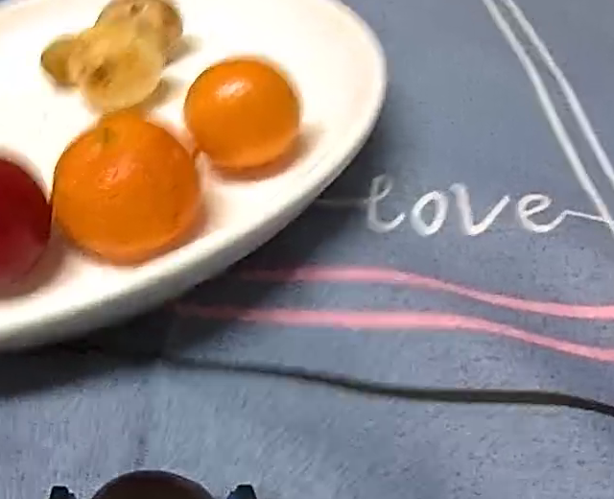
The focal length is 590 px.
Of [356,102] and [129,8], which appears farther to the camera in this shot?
[129,8]

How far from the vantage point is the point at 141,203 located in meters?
0.154

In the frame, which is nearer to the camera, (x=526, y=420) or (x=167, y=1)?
(x=526, y=420)

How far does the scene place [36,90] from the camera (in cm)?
25.6

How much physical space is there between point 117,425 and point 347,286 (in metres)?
0.073

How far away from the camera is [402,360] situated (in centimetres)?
14.8

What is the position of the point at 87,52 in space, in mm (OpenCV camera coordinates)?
(-81, -81, 214)

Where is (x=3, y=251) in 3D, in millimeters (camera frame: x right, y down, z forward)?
(-82, -1, 146)

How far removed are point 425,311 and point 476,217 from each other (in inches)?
1.74

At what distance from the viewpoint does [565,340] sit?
0.490 feet

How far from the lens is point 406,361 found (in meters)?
0.148

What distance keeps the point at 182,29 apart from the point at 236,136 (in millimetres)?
108

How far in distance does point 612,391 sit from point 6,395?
0.164 m

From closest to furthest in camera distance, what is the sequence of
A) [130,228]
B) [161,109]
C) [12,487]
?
[12,487] → [130,228] → [161,109]

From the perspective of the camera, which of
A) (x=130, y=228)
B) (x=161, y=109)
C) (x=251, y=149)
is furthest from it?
(x=161, y=109)

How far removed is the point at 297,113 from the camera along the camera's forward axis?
186mm

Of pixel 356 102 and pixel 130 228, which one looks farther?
pixel 356 102

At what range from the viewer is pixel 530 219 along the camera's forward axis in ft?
0.595

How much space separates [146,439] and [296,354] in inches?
1.74

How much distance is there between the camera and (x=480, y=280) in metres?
0.165

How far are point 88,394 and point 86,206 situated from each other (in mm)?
51

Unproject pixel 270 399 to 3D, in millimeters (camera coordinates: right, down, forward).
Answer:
(-9, 36, 141)

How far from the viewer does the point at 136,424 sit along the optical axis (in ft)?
0.447
